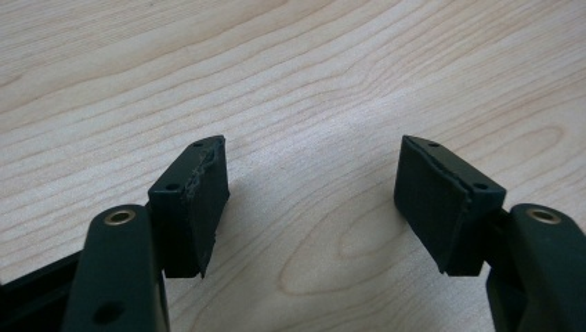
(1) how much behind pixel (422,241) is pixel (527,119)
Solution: ~0.038m.
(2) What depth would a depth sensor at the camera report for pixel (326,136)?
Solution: ~0.117m.
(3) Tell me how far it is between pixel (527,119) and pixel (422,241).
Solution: ~0.082m.
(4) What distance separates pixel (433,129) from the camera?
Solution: ~0.119m.
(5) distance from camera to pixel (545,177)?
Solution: ~0.111m.
